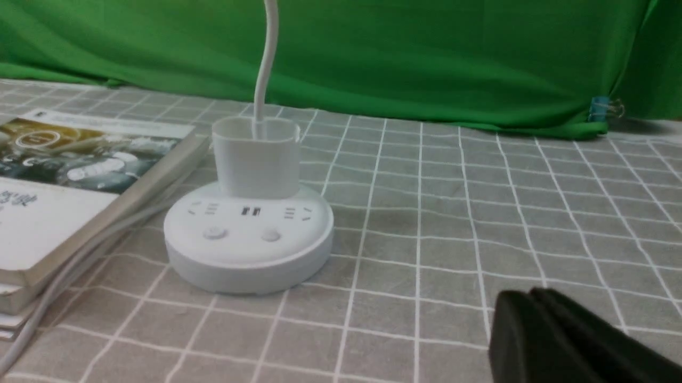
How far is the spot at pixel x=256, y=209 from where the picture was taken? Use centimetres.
Approx. 39.4 cm
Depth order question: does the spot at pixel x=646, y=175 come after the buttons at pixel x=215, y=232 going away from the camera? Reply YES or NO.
YES
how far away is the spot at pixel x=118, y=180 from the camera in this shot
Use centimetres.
Approx. 40.9 cm
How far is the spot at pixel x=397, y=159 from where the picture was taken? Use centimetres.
Approx. 55.0 cm
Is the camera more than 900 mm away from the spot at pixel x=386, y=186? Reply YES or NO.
NO
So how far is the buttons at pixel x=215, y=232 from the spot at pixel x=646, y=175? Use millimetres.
Approx. 479 mm
